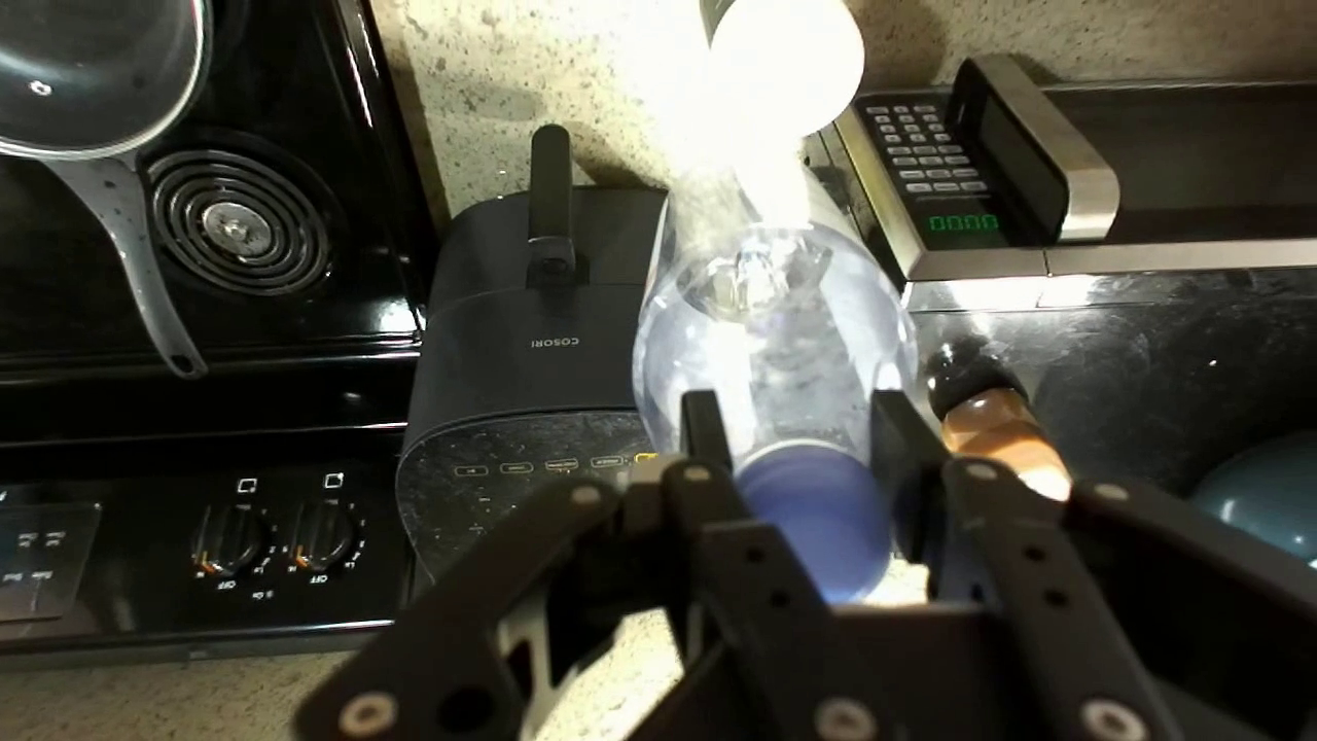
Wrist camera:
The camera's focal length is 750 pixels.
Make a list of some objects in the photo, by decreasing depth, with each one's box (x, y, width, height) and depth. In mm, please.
- black electric stove: [0, 0, 437, 669]; 613 mm
- teal bowl: [1190, 431, 127, 136]; 554 mm
- black air fryer: [396, 126, 270, 451]; 530 mm
- gray frying pan: [0, 0, 212, 379]; 525 mm
- bottle with black cap: [928, 342, 144, 159]; 522 mm
- silver microwave: [813, 57, 504, 437]; 469 mm
- white round lid: [710, 0, 154, 140]; 431 mm

